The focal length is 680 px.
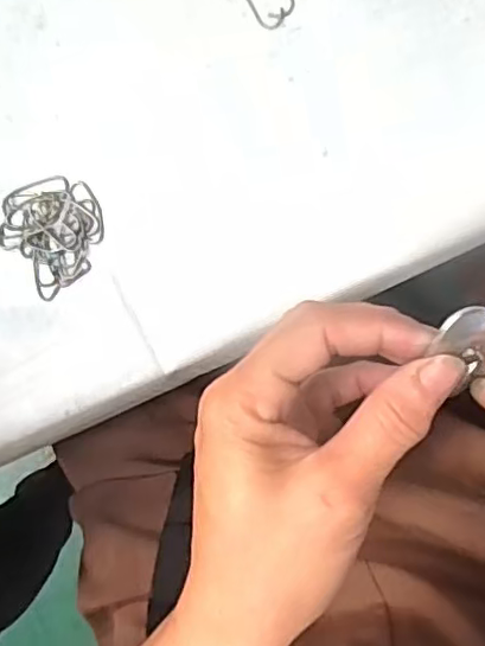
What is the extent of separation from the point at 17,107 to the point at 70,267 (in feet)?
0.287

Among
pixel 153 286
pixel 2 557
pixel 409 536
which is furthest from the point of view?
pixel 2 557

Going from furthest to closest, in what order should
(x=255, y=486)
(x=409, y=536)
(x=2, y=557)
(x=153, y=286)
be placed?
(x=2, y=557), (x=409, y=536), (x=153, y=286), (x=255, y=486)

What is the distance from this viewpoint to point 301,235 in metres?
0.323

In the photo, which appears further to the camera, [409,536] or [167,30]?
[409,536]

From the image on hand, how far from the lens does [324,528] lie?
0.665 feet

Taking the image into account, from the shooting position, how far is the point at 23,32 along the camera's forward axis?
1.101 ft

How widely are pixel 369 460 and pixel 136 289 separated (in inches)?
6.66

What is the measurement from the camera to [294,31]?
0.318 meters

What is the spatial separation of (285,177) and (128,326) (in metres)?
0.107

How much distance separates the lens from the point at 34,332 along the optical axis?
346 mm

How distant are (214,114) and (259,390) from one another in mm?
169

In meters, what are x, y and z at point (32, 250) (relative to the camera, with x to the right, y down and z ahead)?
(-0.107, -0.037, 0.344)

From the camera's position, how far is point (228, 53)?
324mm

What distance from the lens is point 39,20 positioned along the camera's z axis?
33.6 cm

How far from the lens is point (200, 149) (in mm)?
331

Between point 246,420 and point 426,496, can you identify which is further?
point 426,496

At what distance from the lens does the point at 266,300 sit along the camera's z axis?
328 millimetres

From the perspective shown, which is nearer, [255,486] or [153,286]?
[255,486]

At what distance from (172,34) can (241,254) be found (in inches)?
4.51

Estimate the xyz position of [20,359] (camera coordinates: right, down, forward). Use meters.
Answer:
(-0.113, 0.018, 0.348)

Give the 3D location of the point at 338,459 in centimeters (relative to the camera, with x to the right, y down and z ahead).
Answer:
(2.9, 4.1, 20.9)

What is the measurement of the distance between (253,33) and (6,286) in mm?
178
